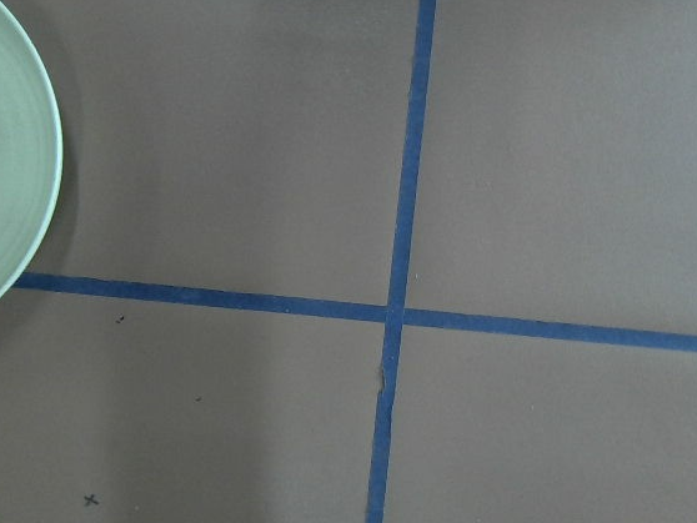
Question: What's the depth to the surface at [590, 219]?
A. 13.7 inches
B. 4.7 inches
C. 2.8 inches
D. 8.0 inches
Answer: A

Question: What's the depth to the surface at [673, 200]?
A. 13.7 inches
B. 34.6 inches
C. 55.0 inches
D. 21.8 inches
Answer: A

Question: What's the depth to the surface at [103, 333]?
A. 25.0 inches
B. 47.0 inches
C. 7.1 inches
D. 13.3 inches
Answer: D

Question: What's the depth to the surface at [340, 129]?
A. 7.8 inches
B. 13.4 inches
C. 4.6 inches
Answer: B

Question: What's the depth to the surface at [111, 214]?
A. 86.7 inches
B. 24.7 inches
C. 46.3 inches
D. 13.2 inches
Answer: D

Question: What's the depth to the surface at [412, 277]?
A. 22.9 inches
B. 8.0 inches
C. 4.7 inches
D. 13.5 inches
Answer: D

